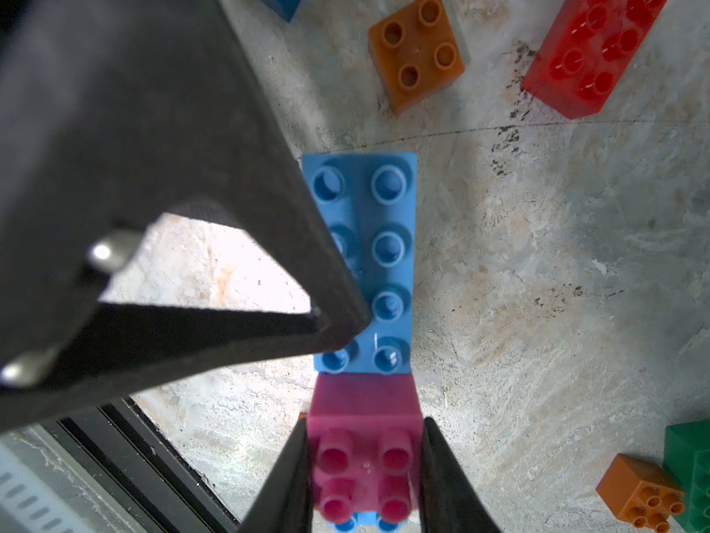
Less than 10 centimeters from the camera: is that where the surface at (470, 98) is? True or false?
false
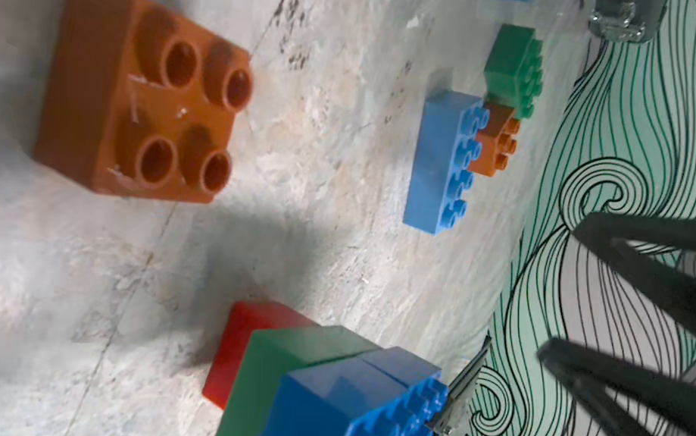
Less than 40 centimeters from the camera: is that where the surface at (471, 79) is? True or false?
true
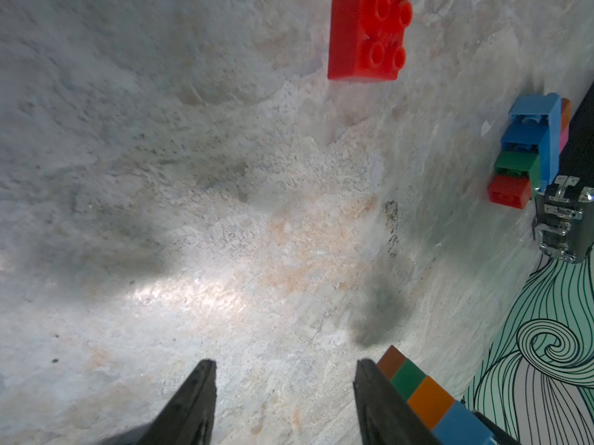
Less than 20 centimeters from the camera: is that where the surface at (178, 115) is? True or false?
true
